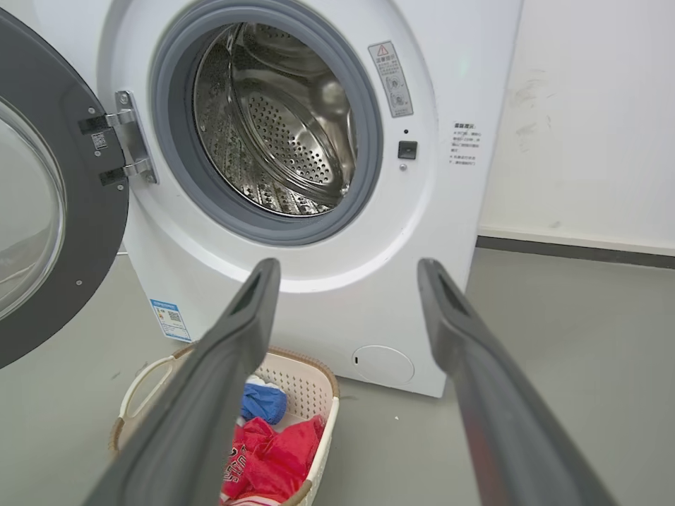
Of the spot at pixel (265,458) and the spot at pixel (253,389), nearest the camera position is the spot at pixel (265,458).
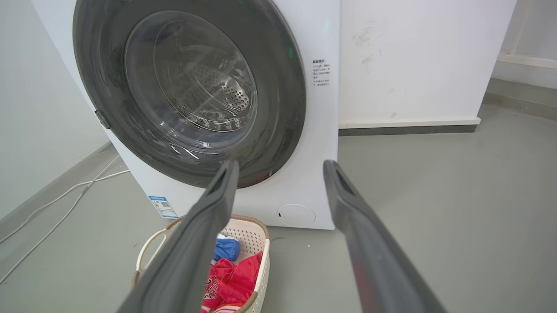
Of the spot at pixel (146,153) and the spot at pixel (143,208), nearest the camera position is the spot at pixel (146,153).
